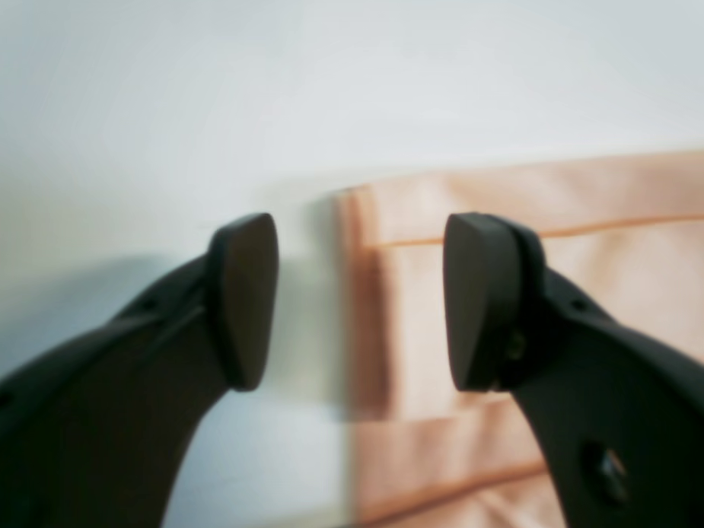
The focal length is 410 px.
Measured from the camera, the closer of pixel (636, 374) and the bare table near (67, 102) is pixel (636, 374).
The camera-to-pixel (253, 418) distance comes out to 5.9 inches.
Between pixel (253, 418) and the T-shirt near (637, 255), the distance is 6.3 inches.
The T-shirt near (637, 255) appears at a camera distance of 6.2 inches.
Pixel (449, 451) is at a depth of 5.9 inches.
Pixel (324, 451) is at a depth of 5.9 inches.
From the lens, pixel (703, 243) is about 6.2 inches away.
